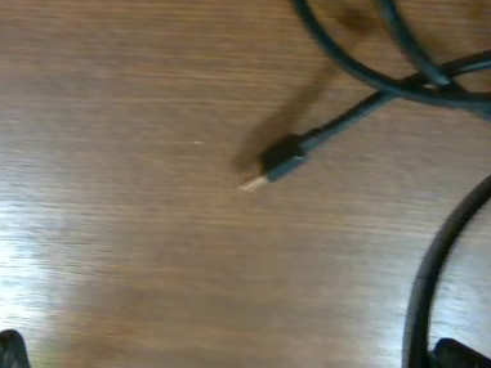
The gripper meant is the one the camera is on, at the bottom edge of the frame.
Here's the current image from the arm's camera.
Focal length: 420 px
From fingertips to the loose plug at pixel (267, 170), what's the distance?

11.2 cm in a straight line.

